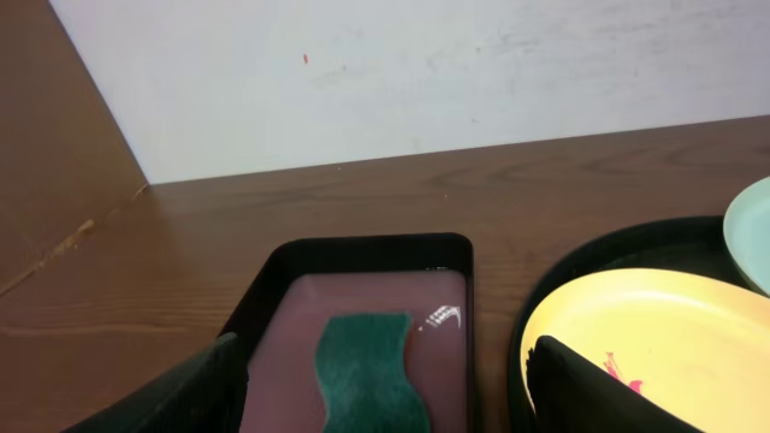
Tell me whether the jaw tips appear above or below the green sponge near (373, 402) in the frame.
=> above
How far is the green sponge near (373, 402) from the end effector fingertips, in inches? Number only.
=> 6
